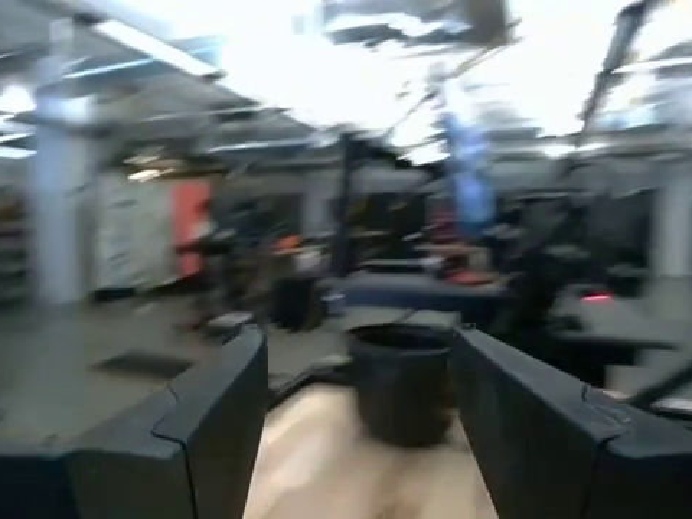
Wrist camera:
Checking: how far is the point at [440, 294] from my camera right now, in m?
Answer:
1.111 metres
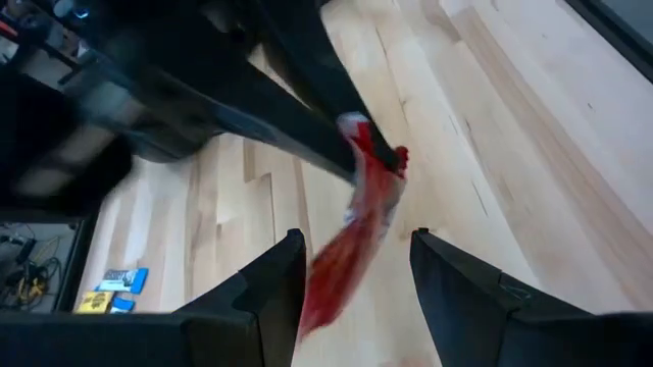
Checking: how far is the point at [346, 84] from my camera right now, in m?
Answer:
0.106 metres
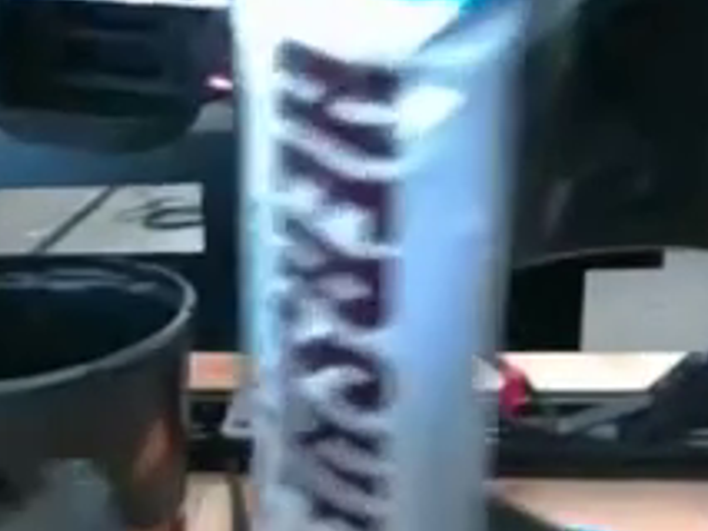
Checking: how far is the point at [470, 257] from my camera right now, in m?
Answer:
0.076 metres
